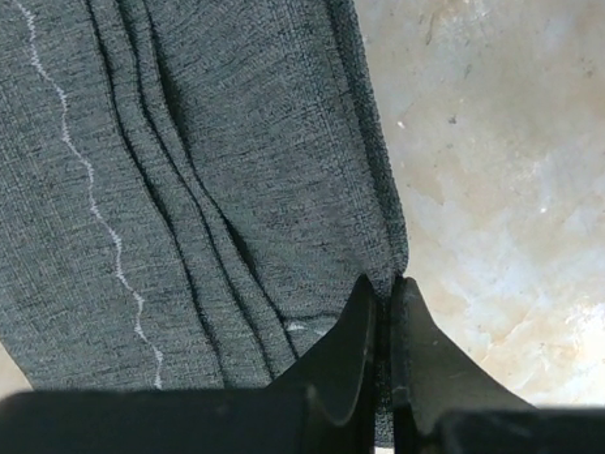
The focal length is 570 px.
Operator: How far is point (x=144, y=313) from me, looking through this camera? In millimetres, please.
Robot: 209 millimetres
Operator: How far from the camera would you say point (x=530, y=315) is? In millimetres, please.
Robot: 219 millimetres
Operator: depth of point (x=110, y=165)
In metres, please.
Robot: 0.194 metres
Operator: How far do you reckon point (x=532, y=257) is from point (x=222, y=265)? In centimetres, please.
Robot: 11.7 centimetres
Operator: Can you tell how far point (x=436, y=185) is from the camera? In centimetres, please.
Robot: 20.1 centimetres
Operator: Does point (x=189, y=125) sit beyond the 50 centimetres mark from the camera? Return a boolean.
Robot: false
